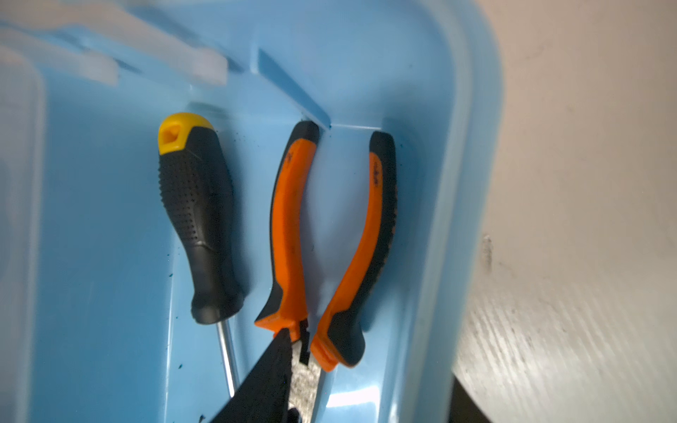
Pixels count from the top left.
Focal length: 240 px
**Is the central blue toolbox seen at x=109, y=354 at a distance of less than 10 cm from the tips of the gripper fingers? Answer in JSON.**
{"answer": false}

